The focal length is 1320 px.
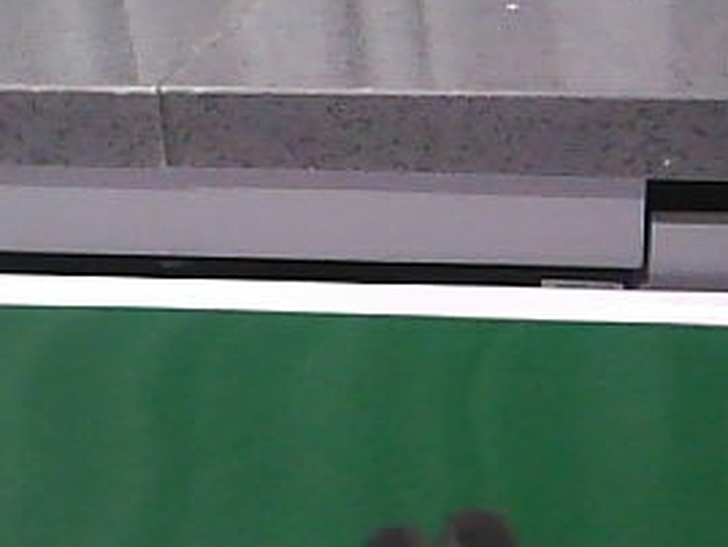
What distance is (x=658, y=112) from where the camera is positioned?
22.79 inches

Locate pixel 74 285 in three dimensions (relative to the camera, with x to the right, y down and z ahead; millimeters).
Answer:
(-142, 6, 662)

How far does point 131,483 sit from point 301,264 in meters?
0.303

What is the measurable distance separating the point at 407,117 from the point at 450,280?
9.3cm

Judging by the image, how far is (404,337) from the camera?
0.434 metres

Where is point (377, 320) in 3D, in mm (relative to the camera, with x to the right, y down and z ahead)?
(5, 16, 445)

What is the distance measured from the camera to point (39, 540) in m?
0.348

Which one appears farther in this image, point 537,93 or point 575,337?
point 537,93

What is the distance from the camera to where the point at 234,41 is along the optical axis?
697 millimetres

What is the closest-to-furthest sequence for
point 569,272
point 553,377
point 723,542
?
point 723,542, point 553,377, point 569,272

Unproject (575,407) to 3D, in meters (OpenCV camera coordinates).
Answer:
(0.062, 0.039, 0.387)

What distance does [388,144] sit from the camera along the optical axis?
0.609 meters

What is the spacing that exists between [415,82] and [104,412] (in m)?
0.265

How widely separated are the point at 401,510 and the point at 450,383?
0.219ft

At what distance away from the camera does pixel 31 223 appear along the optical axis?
0.678 meters

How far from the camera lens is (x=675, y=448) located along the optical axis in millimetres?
364

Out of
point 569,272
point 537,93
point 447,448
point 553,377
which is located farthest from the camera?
point 569,272

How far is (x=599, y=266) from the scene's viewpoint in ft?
2.086

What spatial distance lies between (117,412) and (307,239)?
0.263m

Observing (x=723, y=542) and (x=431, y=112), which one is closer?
(x=723, y=542)

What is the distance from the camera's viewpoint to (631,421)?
1.243ft

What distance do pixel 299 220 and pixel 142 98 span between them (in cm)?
9.5

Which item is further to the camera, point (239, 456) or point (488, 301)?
point (488, 301)
